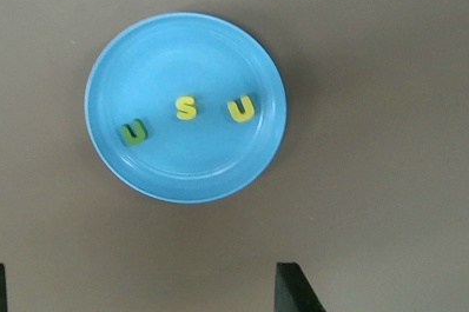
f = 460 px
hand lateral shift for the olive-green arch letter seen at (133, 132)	2.9 cm to the left
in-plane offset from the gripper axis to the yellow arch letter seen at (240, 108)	8.0 cm to the right / 2.8 cm up
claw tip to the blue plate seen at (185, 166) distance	31.9 cm
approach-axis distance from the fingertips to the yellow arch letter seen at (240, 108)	30.0 cm
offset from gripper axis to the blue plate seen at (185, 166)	2.5 cm to the right / 3.5 cm down
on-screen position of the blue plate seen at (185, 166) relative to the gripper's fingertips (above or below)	above
